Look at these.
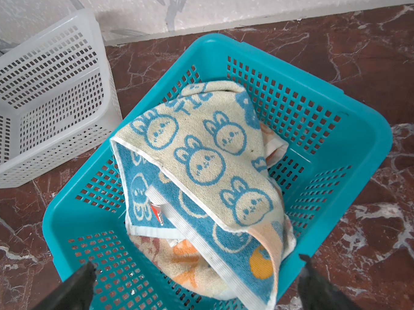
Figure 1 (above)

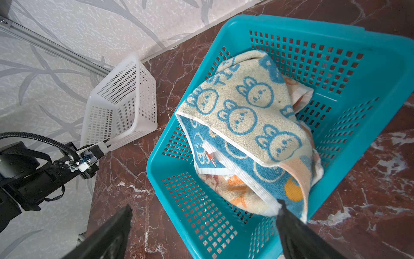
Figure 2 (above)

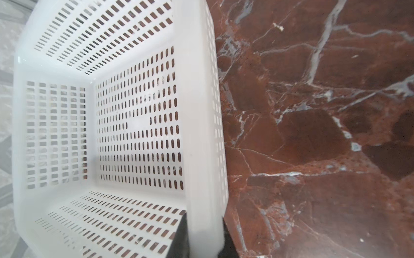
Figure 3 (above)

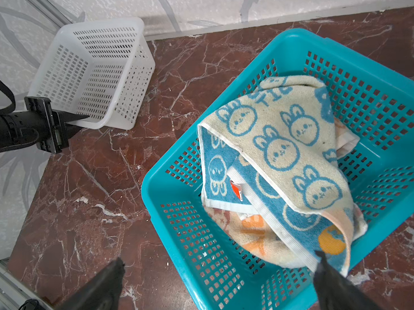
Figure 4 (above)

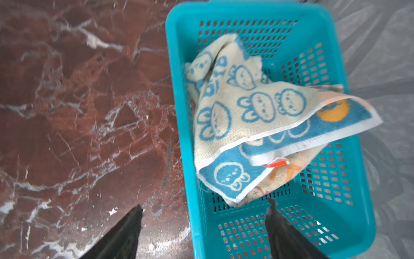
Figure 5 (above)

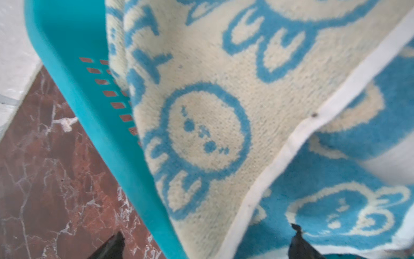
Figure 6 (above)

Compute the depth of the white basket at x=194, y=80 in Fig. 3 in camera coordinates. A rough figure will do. From the lens, the white basket at x=194, y=80 in Fig. 3 is about 0.07 meters away.
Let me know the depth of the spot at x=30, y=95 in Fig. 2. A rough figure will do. The spot at x=30, y=95 in Fig. 2 appears at a camera distance of 0.56 meters.
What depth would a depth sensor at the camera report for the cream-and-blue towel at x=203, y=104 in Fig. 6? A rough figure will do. The estimated depth of the cream-and-blue towel at x=203, y=104 in Fig. 6 from the camera is 0.09 meters.
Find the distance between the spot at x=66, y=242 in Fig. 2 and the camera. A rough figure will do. Relative to the camera, the spot at x=66, y=242 in Fig. 2 sits at a depth of 0.62 meters.
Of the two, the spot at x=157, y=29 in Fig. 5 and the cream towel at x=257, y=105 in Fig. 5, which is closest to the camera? Checking the spot at x=157, y=29 in Fig. 5 against the cream towel at x=257, y=105 in Fig. 5, the one with less depth is the cream towel at x=257, y=105 in Fig. 5.
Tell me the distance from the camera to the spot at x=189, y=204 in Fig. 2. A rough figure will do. The distance between the lens and the spot at x=189, y=204 in Fig. 2 is 0.29 meters.
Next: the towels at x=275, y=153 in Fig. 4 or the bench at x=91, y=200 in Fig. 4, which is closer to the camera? The nearer to the camera, of the towels at x=275, y=153 in Fig. 4 and the bench at x=91, y=200 in Fig. 4, is the towels.
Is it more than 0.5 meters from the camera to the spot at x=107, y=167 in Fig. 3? No
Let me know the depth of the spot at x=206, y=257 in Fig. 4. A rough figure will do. The image puts the spot at x=206, y=257 in Fig. 4 at a depth of 0.29 meters.
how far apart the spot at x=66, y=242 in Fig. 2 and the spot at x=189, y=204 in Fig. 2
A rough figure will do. Straight-line distance, the spot at x=66, y=242 in Fig. 2 to the spot at x=189, y=204 in Fig. 2: 0.71 meters.
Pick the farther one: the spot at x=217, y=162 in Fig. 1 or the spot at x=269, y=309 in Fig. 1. When the spot at x=217, y=162 in Fig. 1 and the spot at x=269, y=309 in Fig. 1 are compared by camera distance, the farther is the spot at x=217, y=162 in Fig. 1.
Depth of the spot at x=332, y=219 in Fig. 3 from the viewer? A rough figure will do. Along the camera's viewing axis, the spot at x=332, y=219 in Fig. 3 is 0.13 meters out.
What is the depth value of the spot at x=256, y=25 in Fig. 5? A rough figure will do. The distance between the lens and the spot at x=256, y=25 in Fig. 5 is 0.24 meters.
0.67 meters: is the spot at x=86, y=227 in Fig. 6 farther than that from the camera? No
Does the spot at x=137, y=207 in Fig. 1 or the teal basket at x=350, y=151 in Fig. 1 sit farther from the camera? From the camera's viewpoint, the farther of the spot at x=137, y=207 in Fig. 1 and the teal basket at x=350, y=151 in Fig. 1 is the spot at x=137, y=207 in Fig. 1.
